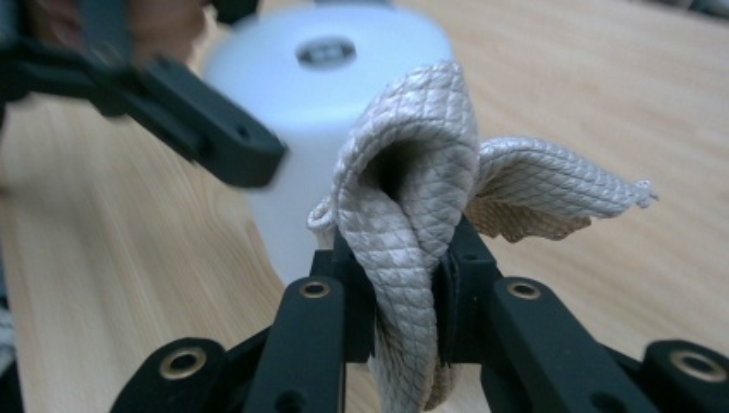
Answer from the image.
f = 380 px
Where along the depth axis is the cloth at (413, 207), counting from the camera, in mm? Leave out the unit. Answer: 79
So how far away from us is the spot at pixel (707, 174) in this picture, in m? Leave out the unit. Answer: 0.234
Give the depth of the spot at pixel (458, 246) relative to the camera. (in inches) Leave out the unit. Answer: 3.1
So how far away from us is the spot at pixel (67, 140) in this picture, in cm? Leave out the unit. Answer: 30.4
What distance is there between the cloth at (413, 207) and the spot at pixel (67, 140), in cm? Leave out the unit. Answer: 34.3
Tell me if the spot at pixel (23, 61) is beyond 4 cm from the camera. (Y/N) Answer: Y
